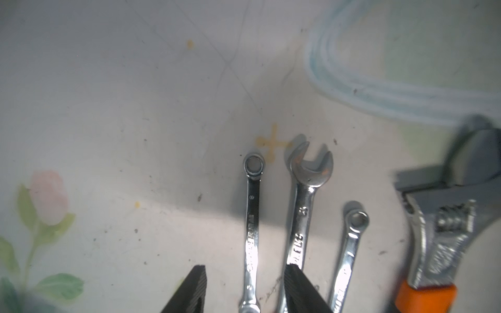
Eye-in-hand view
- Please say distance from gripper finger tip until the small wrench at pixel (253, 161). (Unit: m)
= 0.058
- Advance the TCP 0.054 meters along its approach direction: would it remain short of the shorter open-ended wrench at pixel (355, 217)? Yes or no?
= no
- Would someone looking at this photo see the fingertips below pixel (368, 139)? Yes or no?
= yes
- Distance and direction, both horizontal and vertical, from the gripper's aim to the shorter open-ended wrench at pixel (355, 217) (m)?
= right 0.071 and up 0.008
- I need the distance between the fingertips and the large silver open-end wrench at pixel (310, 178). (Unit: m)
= 0.062
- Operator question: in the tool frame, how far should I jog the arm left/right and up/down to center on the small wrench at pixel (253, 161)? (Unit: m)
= right 0.005 and up 0.036
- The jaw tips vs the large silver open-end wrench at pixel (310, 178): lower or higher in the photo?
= lower
